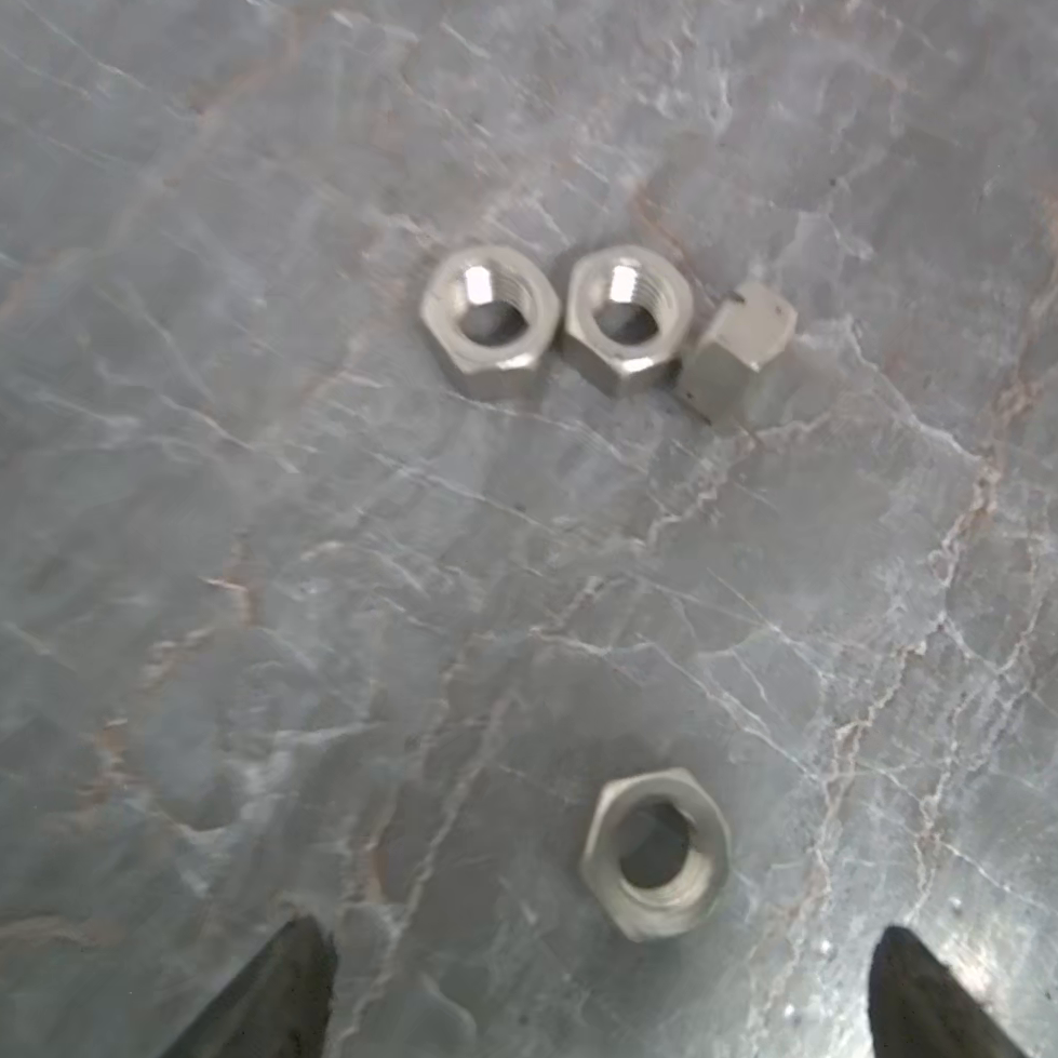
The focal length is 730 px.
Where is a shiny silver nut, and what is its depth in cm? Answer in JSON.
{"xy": [486, 309], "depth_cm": 14.1}
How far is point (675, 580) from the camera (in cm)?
13.5
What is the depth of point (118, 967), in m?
0.112
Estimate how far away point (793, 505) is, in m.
0.141
